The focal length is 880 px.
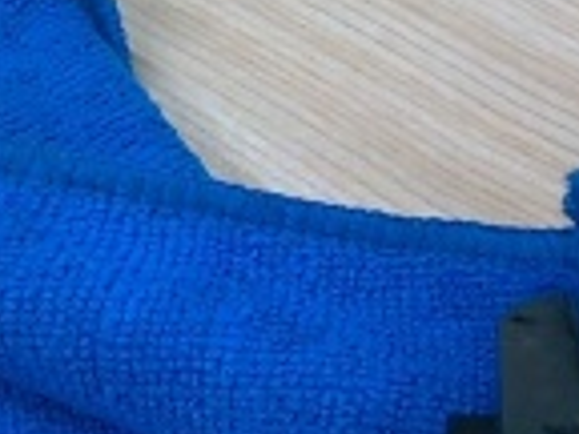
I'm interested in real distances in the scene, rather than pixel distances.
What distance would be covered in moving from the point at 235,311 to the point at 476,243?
3.1 centimetres

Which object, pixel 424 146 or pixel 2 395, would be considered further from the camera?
pixel 424 146

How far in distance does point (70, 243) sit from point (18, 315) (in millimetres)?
10

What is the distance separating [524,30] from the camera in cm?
16.7

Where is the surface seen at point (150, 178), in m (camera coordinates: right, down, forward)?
(-0.017, -0.005, 0.122)

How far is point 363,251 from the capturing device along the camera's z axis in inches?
4.47

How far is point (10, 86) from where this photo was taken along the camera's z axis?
15.5 centimetres

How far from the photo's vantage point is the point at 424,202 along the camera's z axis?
147 millimetres

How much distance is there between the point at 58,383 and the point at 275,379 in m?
0.02

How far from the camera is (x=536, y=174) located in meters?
0.15

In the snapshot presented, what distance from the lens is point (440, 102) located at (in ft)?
0.52

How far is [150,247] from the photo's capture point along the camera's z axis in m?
0.11

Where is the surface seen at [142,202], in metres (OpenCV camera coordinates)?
(-0.018, -0.001, 0.119)

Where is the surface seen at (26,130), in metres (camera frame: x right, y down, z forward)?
(-0.038, -0.012, 0.146)

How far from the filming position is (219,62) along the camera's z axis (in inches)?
6.81

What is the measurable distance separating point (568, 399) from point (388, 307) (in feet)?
0.12

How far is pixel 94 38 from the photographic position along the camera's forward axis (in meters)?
0.17

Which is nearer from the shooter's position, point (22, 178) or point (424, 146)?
point (22, 178)

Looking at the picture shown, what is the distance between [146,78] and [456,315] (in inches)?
3.42
